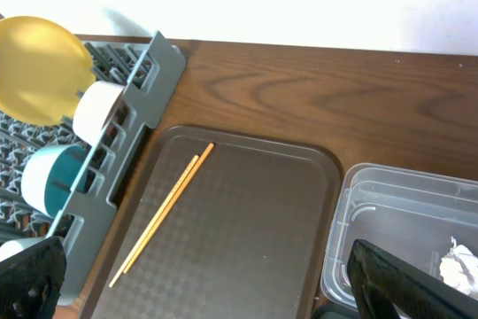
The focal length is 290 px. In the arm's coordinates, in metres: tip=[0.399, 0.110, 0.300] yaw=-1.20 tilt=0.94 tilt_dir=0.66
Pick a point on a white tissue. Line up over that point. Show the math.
White tissue: at (464, 275)
Where the gripper would land: (291, 290)
Error right in the picture ≈ 0.170 m
Error up in the picture ≈ 0.013 m
Picture right, in the arm's axes = (cos(yaw), sin(yaw)) = (cos(-1.20), sin(-1.20)) = (0.362, -0.932)
Picture up, in the arm's axes = (-sin(yaw), cos(yaw)) = (0.932, 0.362)
Move = error right × picture right + error up × picture up = 0.170 × (0.362, -0.932) + 0.013 × (0.932, 0.362) = (0.074, -0.154) m
Target = tip + move = (0.399, 0.110) + (0.074, -0.154) = (0.473, -0.044) m
Distance to move = √(0.074² + (-0.154)²) = 0.171 m
Lined up before moving (within 0.02 m)? 0.171 ≥ 0.02, so no
